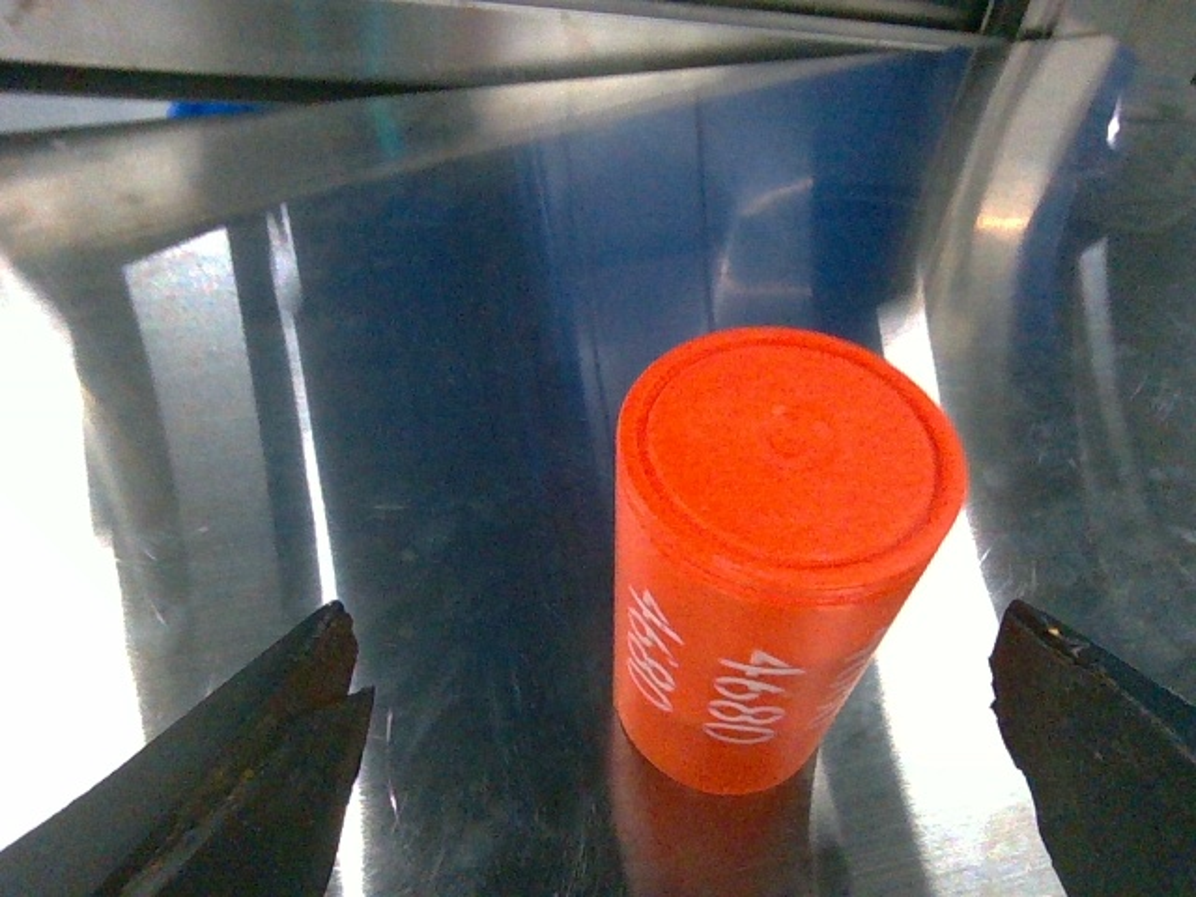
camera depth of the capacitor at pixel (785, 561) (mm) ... 92
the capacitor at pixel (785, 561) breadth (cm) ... 4.4
